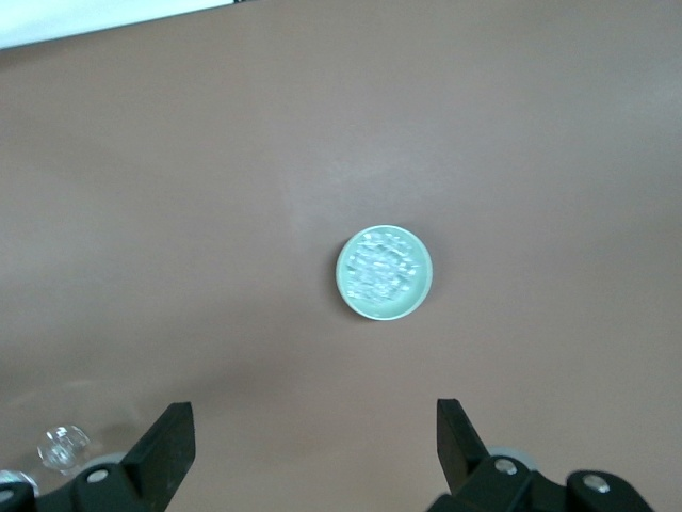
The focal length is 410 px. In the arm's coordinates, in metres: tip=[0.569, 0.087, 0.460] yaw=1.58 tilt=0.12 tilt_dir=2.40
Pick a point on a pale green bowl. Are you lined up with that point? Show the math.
Pale green bowl: at (385, 309)
Where the gripper would land: (309, 288)
Error right in the picture ≈ 0.109 m
Error up in the picture ≈ -0.030 m
Picture right, in the arm's axes = (cos(yaw), sin(yaw)) = (cos(1.58), sin(1.58)) = (-0.009, 1.000)
Picture up, in the arm's axes = (-sin(yaw), cos(yaw)) = (-1.000, -0.009)
Move = error right × picture right + error up × picture up = 0.109 × (-0.009, 1.000) + (-0.030) × (-1.000, -0.009) = (0.029, 0.109) m
Target = tip + move = (0.569, 0.087) + (0.029, 0.109) = (0.598, 0.196) m
Distance to move = √(0.029² + 0.109²) = 0.113 m
Lined up (within 0.02 m)? 0.113 ≥ 0.02, so no
